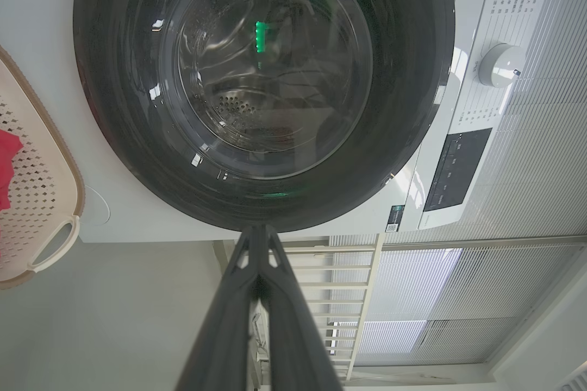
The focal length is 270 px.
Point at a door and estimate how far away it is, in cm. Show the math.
Location: (128, 135)
Endpoints: (95, 116), (433, 116)
Apparent size = 433 - 95 = 338 px
True size ≈ 45.8 cm
Distance from the camera = focal length × true size / apparent size = 270 × 45.8 / 338 = 36.6 cm
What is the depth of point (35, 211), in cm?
40.9
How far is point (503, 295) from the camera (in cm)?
165.9
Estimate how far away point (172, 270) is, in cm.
106.7
